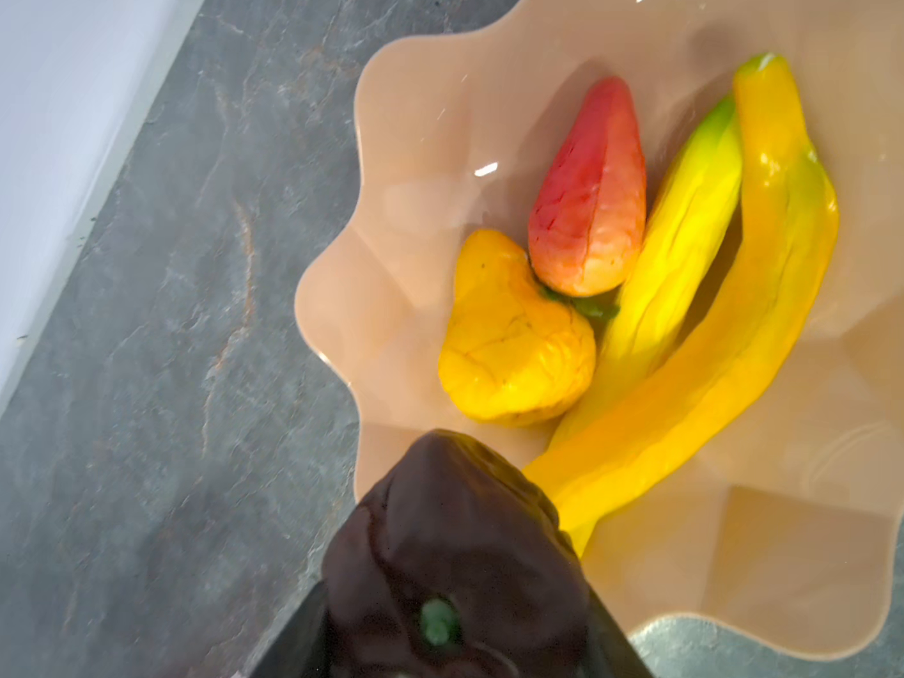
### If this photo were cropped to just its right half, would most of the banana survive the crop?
yes

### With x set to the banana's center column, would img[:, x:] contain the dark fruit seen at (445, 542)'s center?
no

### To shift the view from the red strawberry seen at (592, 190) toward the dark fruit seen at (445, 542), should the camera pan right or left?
left

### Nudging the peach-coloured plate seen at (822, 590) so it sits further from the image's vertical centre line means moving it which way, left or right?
right

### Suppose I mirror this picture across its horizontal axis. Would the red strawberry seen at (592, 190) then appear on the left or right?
right

